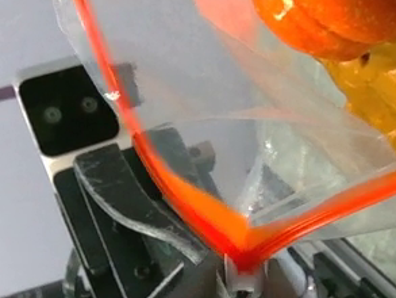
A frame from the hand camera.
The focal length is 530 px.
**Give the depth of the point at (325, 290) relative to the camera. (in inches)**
Seen from the camera, the point at (325, 290) lies at a depth of 21.6 inches.

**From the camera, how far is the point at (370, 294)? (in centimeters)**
Measured from the camera, the point at (370, 294) is 46.6 centimeters away.

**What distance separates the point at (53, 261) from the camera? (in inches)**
The camera sees the point at (53, 261) at a depth of 27.2 inches.

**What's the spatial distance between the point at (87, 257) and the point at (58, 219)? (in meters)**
Between the point at (87, 257) and the point at (58, 219), the distance is 0.458 meters.

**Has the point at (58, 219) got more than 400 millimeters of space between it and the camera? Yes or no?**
Yes

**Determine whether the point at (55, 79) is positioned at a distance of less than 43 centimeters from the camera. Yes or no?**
Yes

